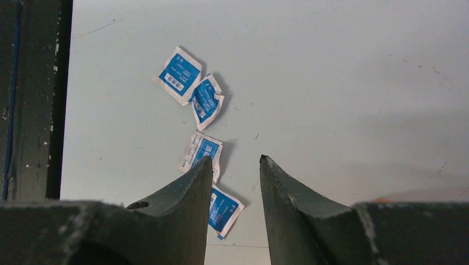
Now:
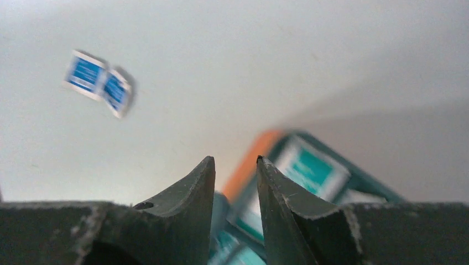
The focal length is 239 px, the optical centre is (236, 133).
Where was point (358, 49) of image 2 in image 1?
out of view
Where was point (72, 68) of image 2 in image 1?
[168, 65]
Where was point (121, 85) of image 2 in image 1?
[215, 95]
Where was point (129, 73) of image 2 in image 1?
[225, 83]
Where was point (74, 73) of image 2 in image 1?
[169, 70]
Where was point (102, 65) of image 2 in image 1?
[200, 68]
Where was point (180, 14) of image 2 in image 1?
[304, 28]
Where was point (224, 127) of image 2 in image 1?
[321, 176]
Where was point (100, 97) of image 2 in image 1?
[188, 102]
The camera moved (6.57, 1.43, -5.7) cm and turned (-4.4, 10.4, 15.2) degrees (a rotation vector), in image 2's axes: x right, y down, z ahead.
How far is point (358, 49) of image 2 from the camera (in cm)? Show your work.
Match in image 1: out of view, so can't triangulate
Depth by eye ≈ 32.2 cm
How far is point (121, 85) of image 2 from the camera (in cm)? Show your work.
Match in image 1: (215, 95)
Lens distortion: small
Corrected for the turn = (215, 95) rotated by (4.4, -10.4, -15.2) degrees = (158, 87)
Parallax in x = 158 − 121 = 37 px
Pixels from centre = 158 − 236 = -78 px
Depth = (focal length × move right − pixels from centre × move ahead) ÷ parallax = (239 × 6.57 − (-78) × (-5.7)) ÷ 37 = (1570.23 − 444.6) ÷ 37 = 1125.63 ÷ 37 = 30.4 cm
